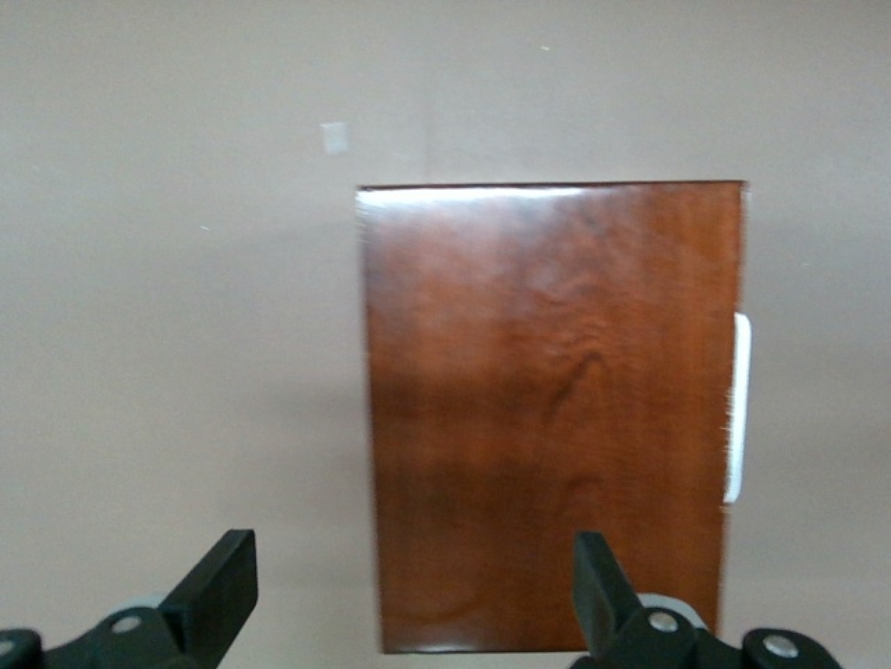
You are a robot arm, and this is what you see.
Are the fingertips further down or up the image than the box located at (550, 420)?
down
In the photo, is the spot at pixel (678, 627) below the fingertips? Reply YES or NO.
YES
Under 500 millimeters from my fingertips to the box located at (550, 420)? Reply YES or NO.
YES
